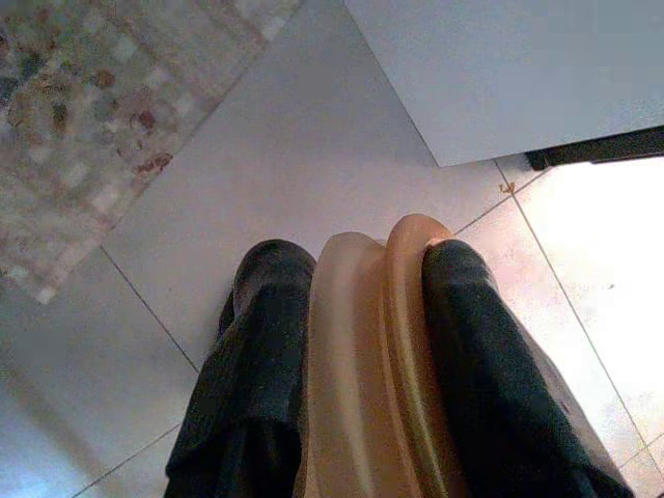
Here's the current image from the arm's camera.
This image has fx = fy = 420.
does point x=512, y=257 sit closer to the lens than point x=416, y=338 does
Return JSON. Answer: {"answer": false}
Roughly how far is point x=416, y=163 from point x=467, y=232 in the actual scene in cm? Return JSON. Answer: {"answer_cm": 14.7}
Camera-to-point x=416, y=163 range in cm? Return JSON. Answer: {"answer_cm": 66.4}
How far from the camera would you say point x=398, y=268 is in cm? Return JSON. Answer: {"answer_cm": 8.2}
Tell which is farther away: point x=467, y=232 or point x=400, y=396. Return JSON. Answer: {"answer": "point x=467, y=232"}
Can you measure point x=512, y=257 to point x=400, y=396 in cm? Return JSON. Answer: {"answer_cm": 72.4}
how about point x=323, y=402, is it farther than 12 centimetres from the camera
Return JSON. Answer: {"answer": false}
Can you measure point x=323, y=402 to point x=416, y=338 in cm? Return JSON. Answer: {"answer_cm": 1.9}
